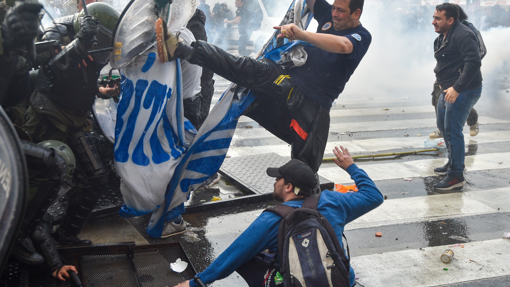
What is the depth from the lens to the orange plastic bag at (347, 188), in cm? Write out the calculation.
Opposite edges: (334, 188), (358, 189)
Physical size across the line of sight: about 25.5 cm
Apparent size = sqrt((358 - 334)^2 + (189 - 188)^2) = 24 px
Focal length: about 450 px
Depth = focal length * physical size / apparent size = 450 * 25.5 / 24 = 478.1 cm
